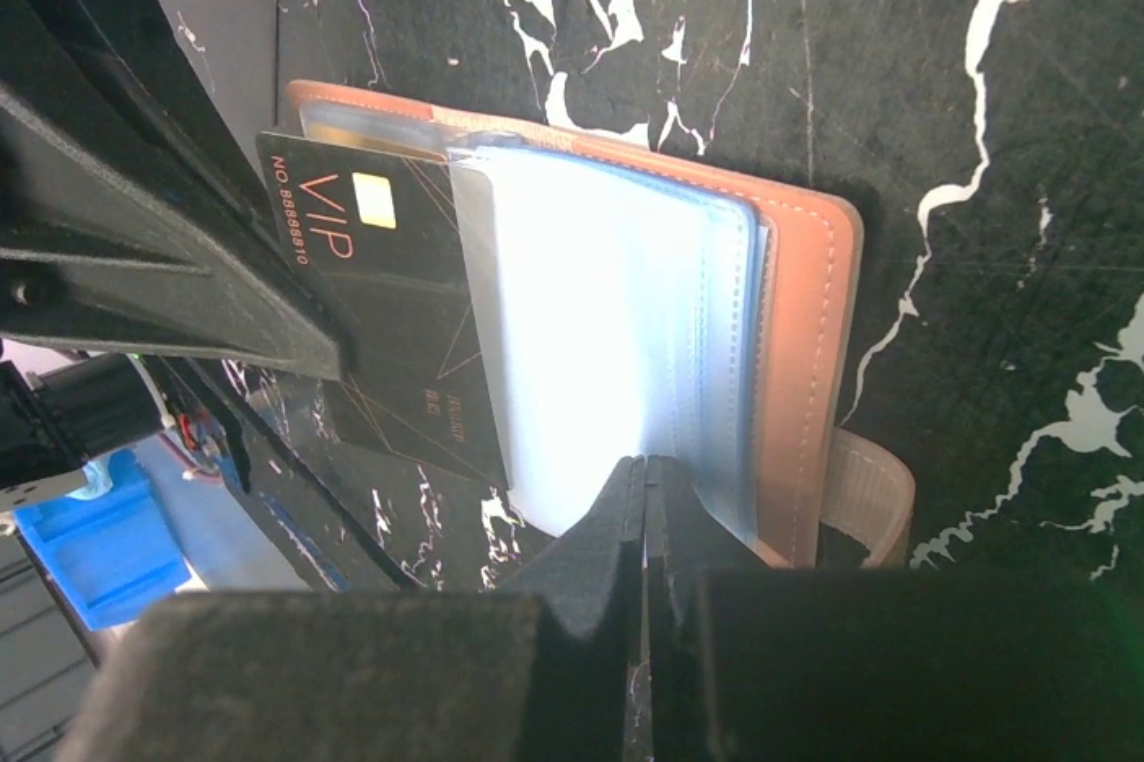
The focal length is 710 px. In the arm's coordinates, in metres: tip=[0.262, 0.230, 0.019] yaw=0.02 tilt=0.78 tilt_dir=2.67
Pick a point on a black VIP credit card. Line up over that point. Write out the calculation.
Black VIP credit card: at (381, 306)
Where the gripper would land: (676, 448)
Gap right in the image ≈ -0.066 m
Gap up in the image ≈ 0.024 m
Image right, in the arm's axes = (cos(yaw), sin(yaw)) = (cos(0.02), sin(0.02)) = (1.000, 0.020)
Image up, in the arm's axes = (-sin(yaw), cos(yaw)) = (-0.020, 1.000)
Move = gap right · image right + gap up · image up = -0.066 · (1.000, 0.020) + 0.024 · (-0.020, 1.000) = (-0.066, 0.023) m
Target = tip + move = (0.262, 0.230) + (-0.066, 0.023) = (0.196, 0.253) m
Distance to move = √((-0.066)² + 0.023²) = 0.070 m
Lined up before the move (within 0.02 m)? 0.070 ≥ 0.02, so no
